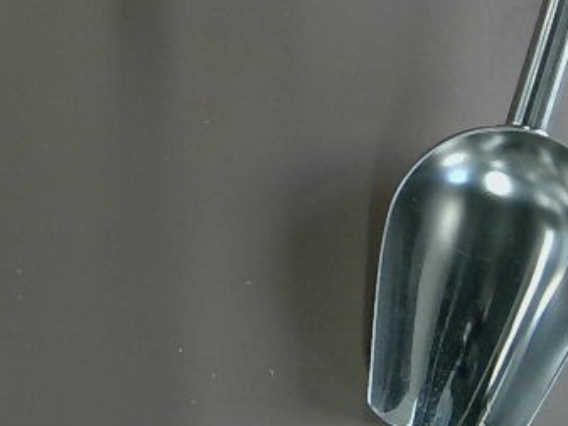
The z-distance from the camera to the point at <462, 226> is 34.5 centimetres.
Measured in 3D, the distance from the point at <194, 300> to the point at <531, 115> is 17.3 centimetres.
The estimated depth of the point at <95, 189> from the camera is 36.6 centimetres.
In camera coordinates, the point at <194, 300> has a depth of 36.8 centimetres.
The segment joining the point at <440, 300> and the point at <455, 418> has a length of 5.4 centimetres.
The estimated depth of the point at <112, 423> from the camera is 36.9 centimetres.
